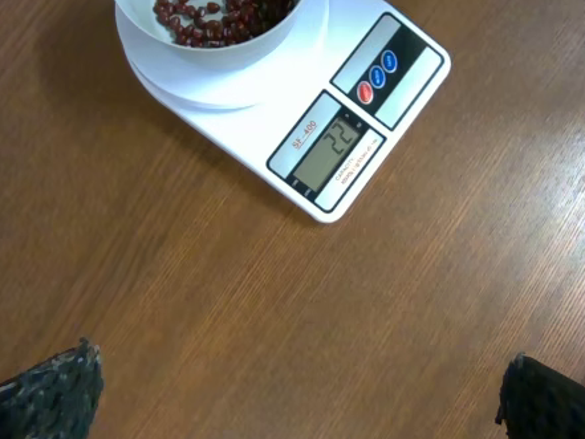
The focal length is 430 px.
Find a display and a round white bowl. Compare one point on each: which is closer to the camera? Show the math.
Display: pixel (341, 135), depth ≈ 29.6 cm
Round white bowl: pixel (238, 56), depth ≈ 25.1 cm
Depths: 25.1 < 29.6
Answer: round white bowl
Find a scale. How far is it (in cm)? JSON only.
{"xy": [309, 114], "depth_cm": 29.5}
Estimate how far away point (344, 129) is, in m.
0.297
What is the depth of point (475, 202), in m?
0.309
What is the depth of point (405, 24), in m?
0.306
